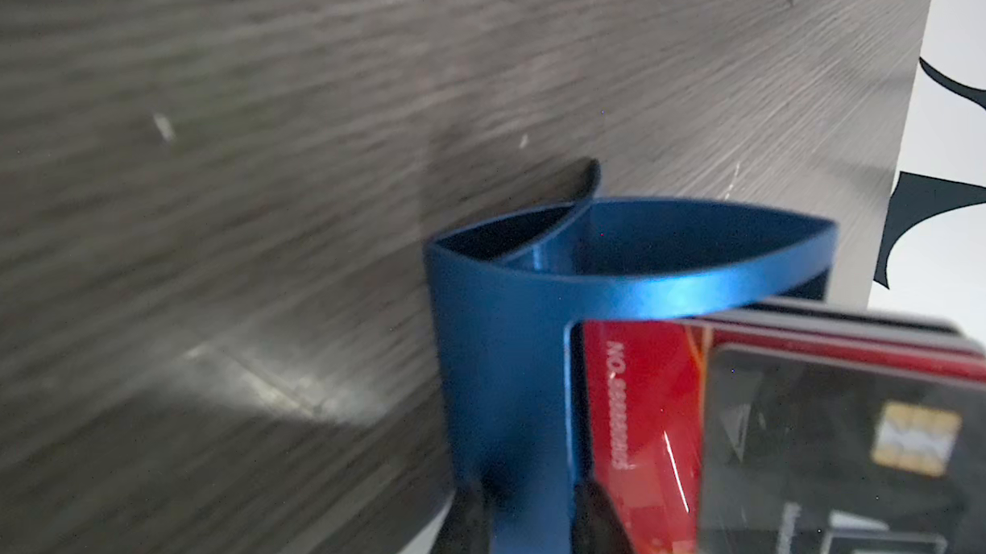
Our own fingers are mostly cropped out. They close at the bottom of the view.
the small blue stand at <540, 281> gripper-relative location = Right by 0.4 centimetres, up by 5.1 centimetres, back by 0.5 centimetres
